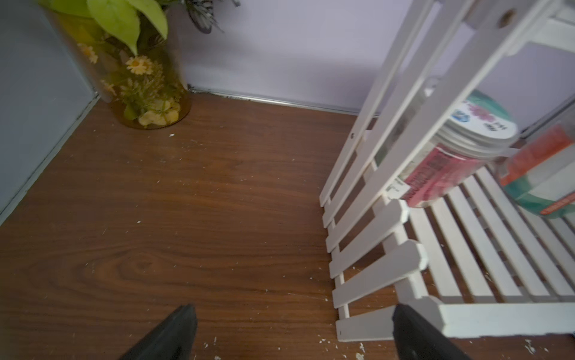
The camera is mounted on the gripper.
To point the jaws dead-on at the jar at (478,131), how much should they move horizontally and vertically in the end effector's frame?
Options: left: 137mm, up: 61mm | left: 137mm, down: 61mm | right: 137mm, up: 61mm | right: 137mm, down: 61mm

right: 137mm, up: 61mm

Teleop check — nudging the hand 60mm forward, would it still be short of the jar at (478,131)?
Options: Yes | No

Yes

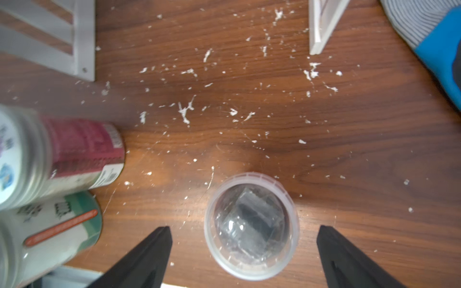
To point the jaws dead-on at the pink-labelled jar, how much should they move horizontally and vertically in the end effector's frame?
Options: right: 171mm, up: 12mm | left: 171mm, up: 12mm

left: 171mm, up: 12mm

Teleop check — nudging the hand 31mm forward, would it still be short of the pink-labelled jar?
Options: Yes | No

Yes

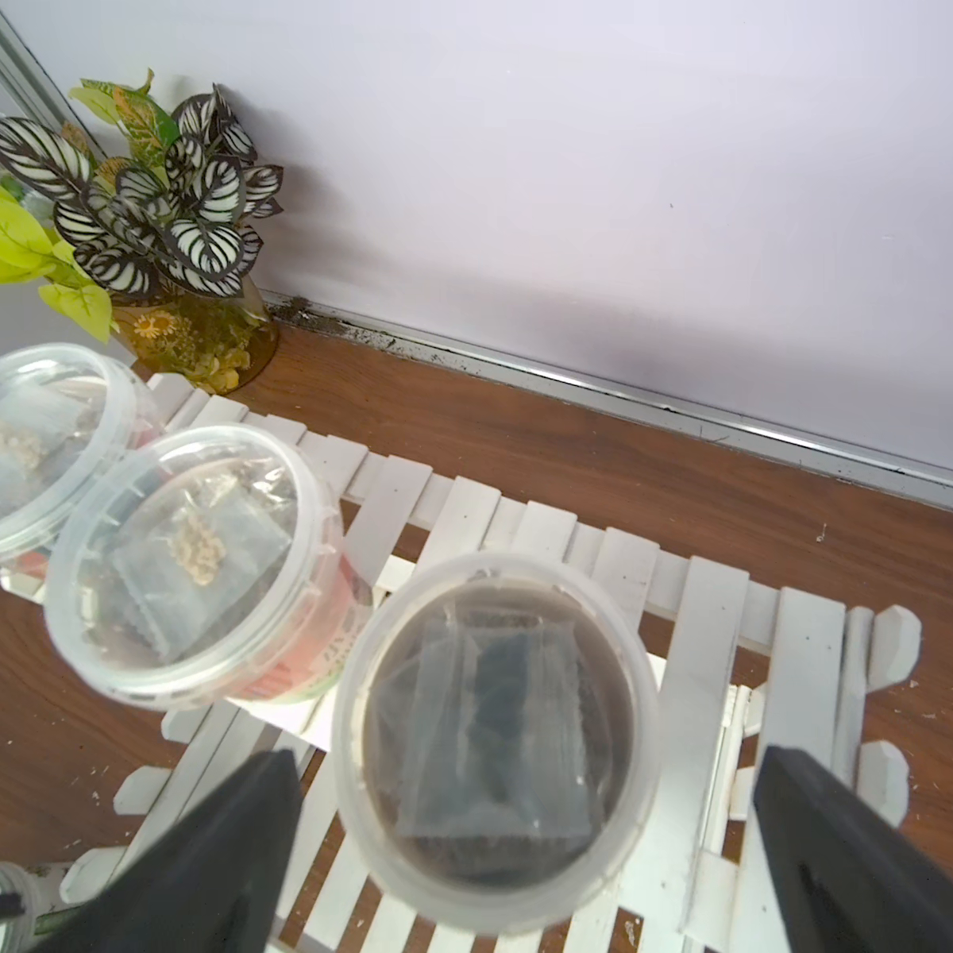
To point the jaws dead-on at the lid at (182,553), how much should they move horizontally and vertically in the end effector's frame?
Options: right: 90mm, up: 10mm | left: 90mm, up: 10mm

left: 90mm, up: 10mm

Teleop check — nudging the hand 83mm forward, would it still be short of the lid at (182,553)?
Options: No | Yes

No

